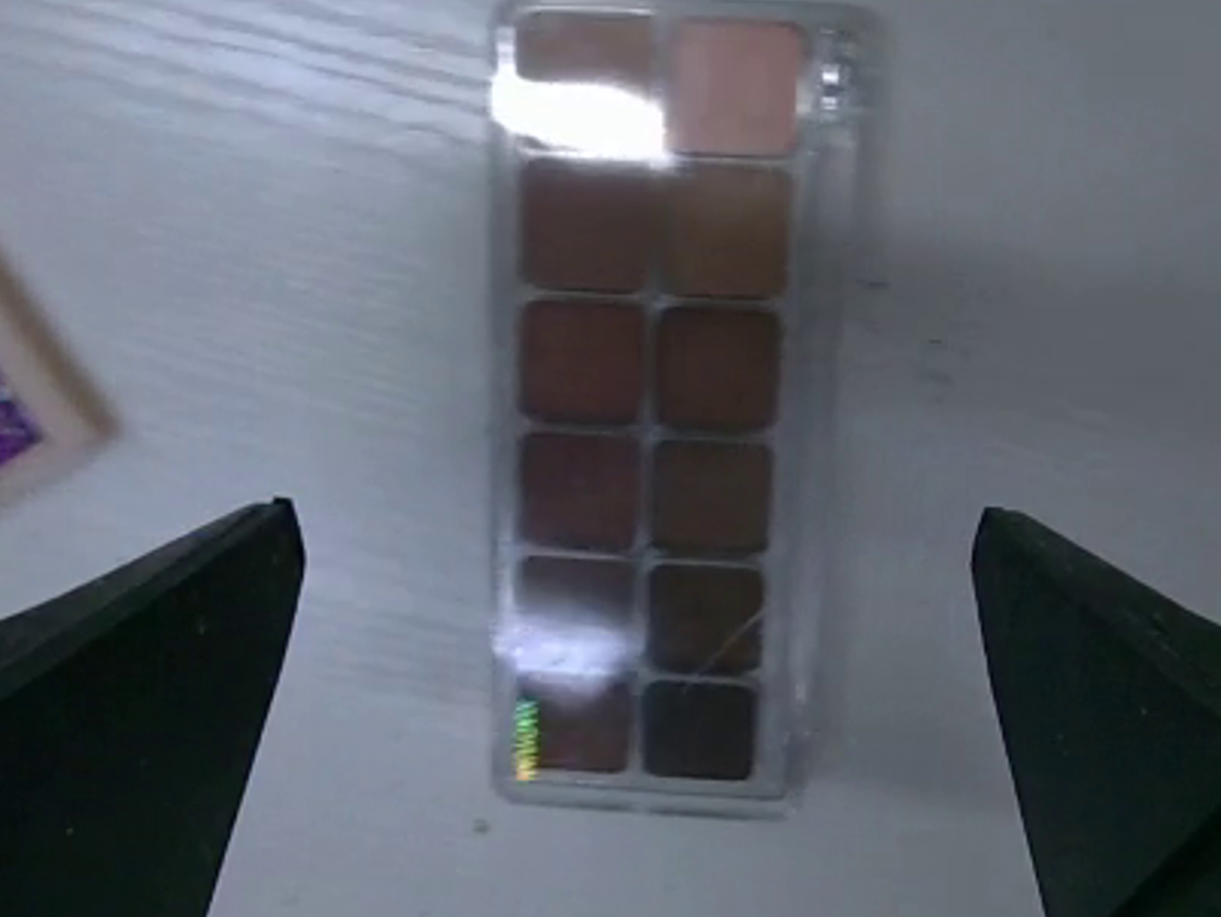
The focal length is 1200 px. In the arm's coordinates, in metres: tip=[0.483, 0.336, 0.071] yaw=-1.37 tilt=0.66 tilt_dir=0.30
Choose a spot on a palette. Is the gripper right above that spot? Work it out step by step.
Palette: at (681, 141)
Spot straight below the gripper: (665, 444)
Error right in the image: about 0.003 m
Error up in the image: about 0.048 m
Image right, in the arm's axes = (cos(yaw), sin(yaw)) = (cos(-1.37), sin(-1.37)) = (0.199, -0.980)
Image up, in the arm's axes = (-sin(yaw), cos(yaw)) = (0.980, 0.199)
Move = error right * image right + error up * image up = 0.003 * (0.199, -0.980) + 0.048 * (0.980, 0.199) = (0.048, 0.007) m
Goal = tip + move = (0.483, 0.336) + (0.048, 0.007) = (0.531, 0.343) m
Length of the move = sqrt(0.048^2 + 0.007^2) = 0.049 m
Lined up (within 0.02 m)? 0.049 >= 0.02, so no
